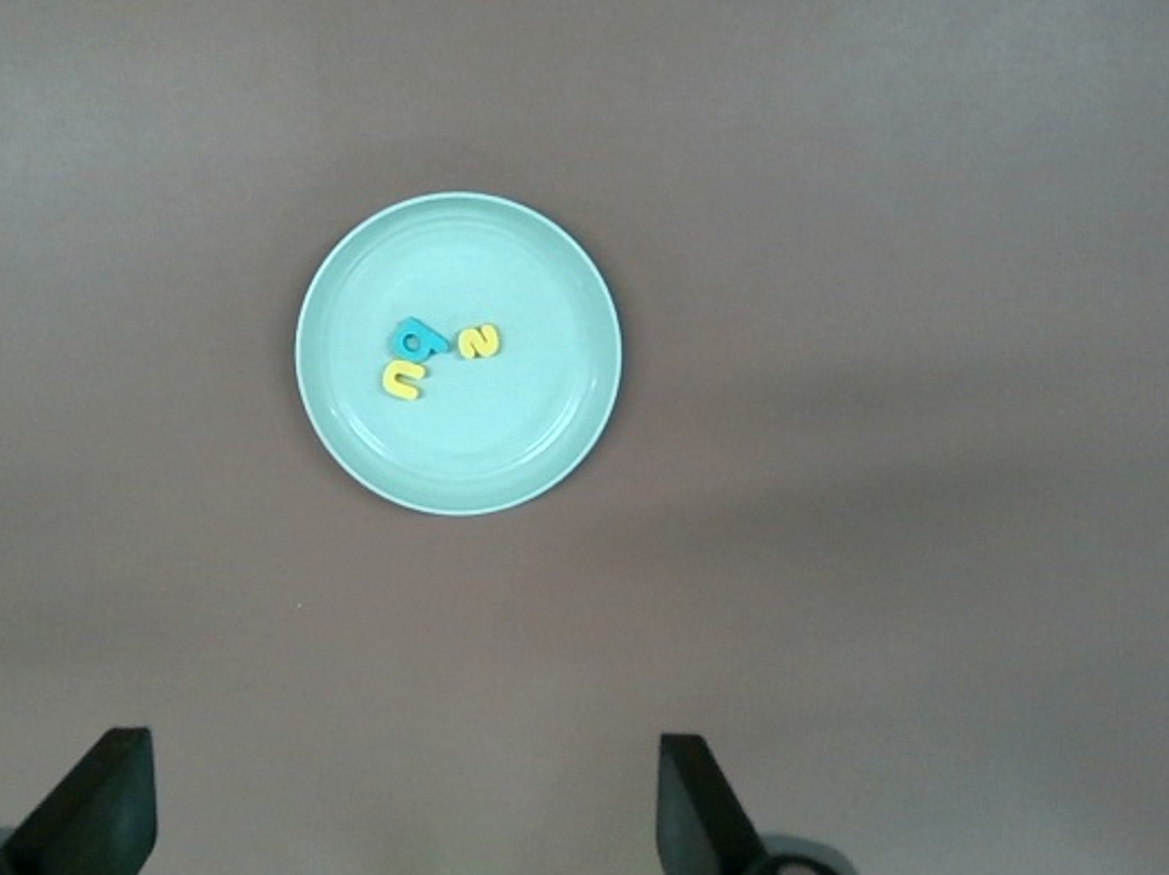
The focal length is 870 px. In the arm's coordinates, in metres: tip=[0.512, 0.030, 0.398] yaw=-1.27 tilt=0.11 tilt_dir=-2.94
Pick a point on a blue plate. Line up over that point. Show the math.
Blue plate: at (497, 430)
Where the gripper would land: (454, 394)
Offset right in the image: about 0.027 m
Offset up in the image: about -0.024 m
Image right, in the arm's axes = (cos(yaw), sin(yaw)) = (cos(-1.27), sin(-1.27)) = (0.296, -0.955)
Image up, in the arm's axes = (-sin(yaw), cos(yaw)) = (0.955, 0.296)
Move = offset right * image right + offset up * image up = 0.027 * (0.296, -0.955) + (-0.024) * (0.955, 0.296) = (-0.015, -0.033) m
Target = tip + move = (0.512, 0.030) + (-0.015, -0.033) = (0.497, -0.003) m
Length of the move = sqrt((-0.015)^2 + (-0.033)^2) = 0.036 m
Lined up to begin with (within 0.02 m)? 0.036 >= 0.02, so no
